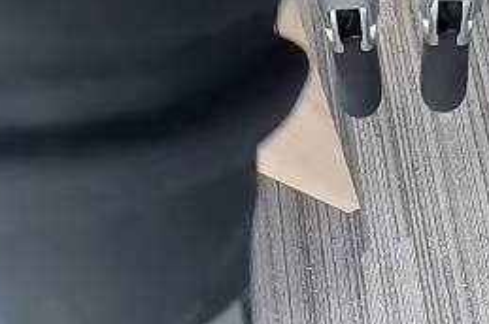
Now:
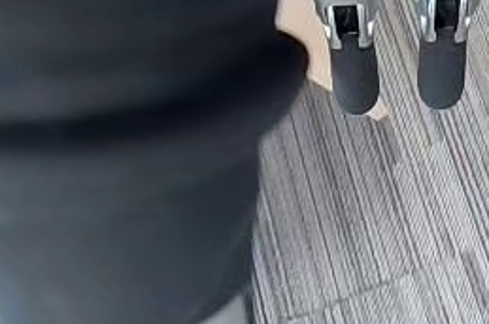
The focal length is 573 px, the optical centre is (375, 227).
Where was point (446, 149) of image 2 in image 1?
[412, 246]
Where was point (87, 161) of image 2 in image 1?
on the gripper
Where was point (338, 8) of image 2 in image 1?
on the gripper
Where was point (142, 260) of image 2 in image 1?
on the gripper
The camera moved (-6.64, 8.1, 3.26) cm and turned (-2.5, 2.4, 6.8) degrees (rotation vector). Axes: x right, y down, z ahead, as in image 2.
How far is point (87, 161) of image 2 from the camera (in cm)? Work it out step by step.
Match in image 1: it moves with the camera, so can't triangulate
Depth by eye ≈ 4.6 cm
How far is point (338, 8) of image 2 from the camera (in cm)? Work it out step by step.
Match in image 1: it moves with the camera, so can't triangulate
Depth by eye ≈ 14.9 cm
